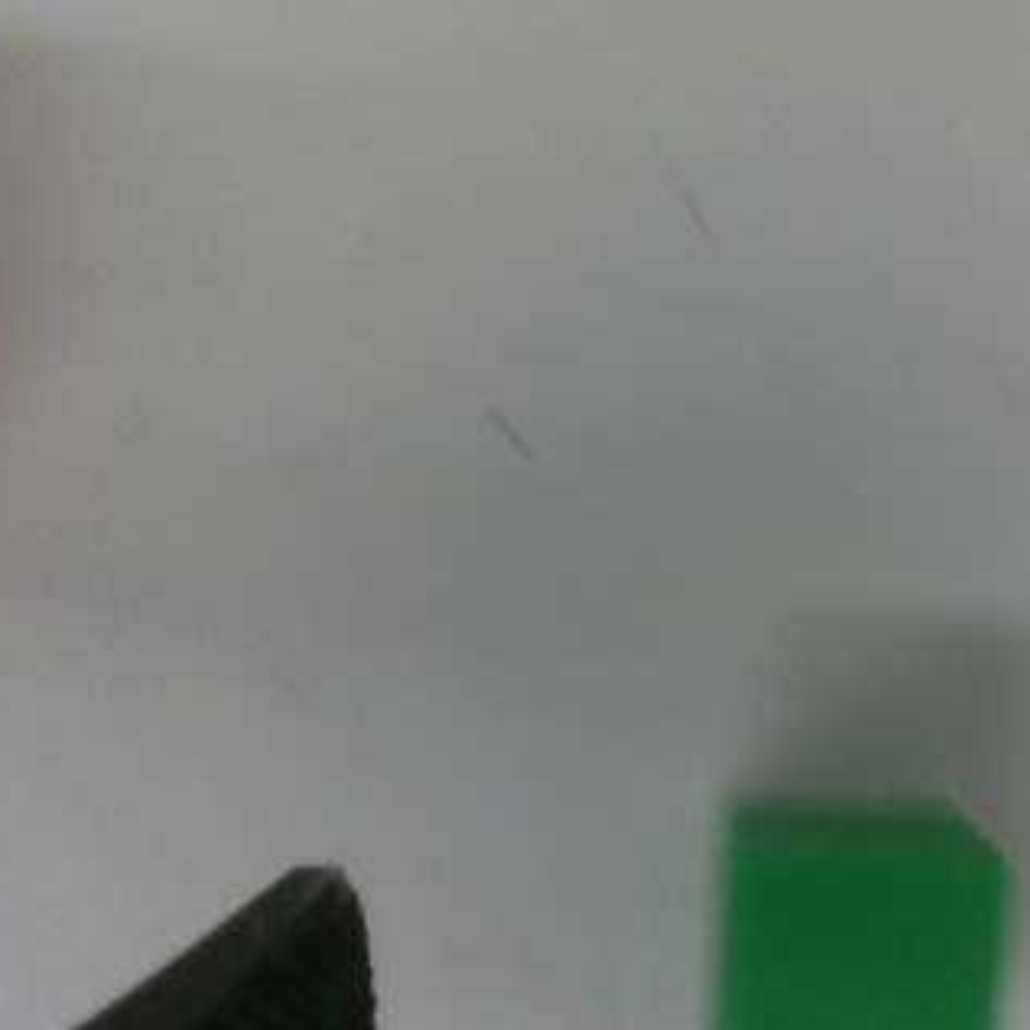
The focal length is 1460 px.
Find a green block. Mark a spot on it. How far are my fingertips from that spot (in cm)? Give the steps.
Where the fingertips would meet: at (806, 989), depth ≈ 11.9 cm
Green block: at (862, 888), depth ≈ 24.7 cm
Ahead = object depth - fingertip depth = 24.7 - 11.9 = 12.8 cm
Right of the fingertips ≈ 1.7 cm
Down from the fingertips ≈ 1.8 cm
Straight-line distance = √(ahead² + right² + down²) = √(12.8² + 1.7² + 1.8²) = 13.0 cm
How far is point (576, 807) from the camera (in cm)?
29.2
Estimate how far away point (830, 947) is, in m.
0.245
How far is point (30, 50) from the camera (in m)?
0.282
